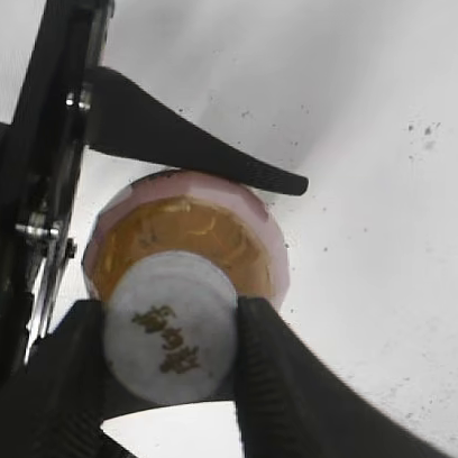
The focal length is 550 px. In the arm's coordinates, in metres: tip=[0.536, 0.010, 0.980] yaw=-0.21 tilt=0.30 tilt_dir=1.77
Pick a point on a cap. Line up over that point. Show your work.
Cap: pixel (171, 341)
Spot straight below the gripper: (172, 343)
Offset right in the picture ≈ 0.001 m
Offset up in the picture ≈ 0.004 m
Picture right, in the arm's axes = (cos(yaw), sin(yaw)) = (cos(-0.21), sin(-0.21)) = (0.978, -0.208)
Picture up, in the arm's axes = (-sin(yaw), cos(yaw)) = (0.208, 0.978)
Move = offset right · picture right + offset up · picture up = 0.001 · (0.978, -0.208) + 0.004 · (0.208, 0.978) = (0.002, 0.004) m
New position = tip + move = (0.536, 0.010) + (0.002, 0.004) = (0.538, 0.014) m
Distance to move = √(0.002² + 0.004²) = 0.004 m
Already lined up (within 0.02 m)? 0.004 < 0.02, so yes
